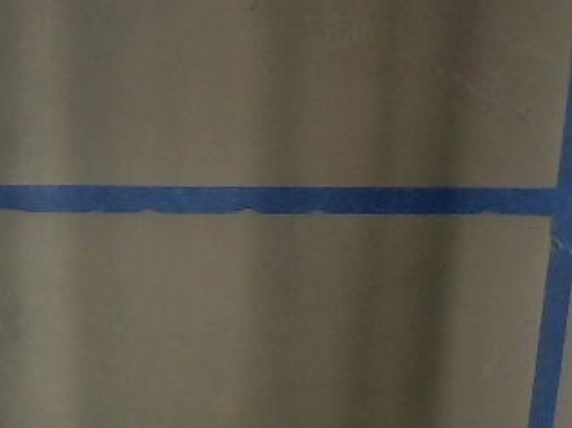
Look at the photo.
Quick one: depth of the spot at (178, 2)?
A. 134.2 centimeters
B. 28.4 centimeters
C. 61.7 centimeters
B. 28.4 centimeters
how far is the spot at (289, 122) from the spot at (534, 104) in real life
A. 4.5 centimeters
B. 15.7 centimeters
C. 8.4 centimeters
C. 8.4 centimeters
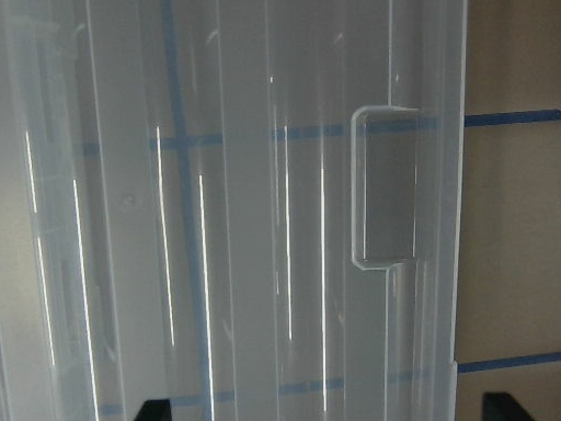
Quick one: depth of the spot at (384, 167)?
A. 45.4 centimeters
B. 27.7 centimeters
A. 45.4 centimeters
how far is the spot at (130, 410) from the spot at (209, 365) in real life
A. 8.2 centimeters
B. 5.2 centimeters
A. 8.2 centimeters
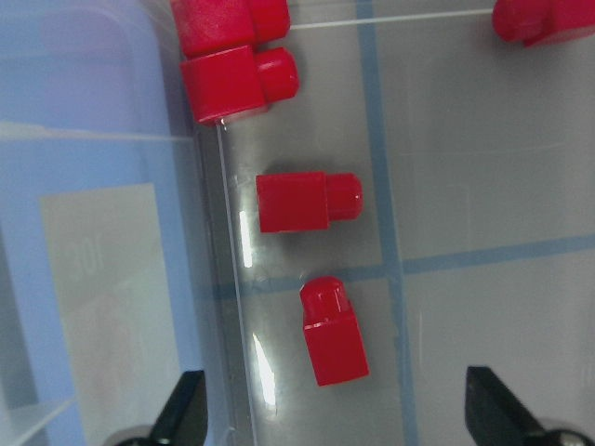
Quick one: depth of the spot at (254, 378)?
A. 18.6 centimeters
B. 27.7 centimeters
B. 27.7 centimeters
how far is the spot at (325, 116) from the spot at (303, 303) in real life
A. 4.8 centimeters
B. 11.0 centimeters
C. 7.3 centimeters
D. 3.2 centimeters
B. 11.0 centimeters
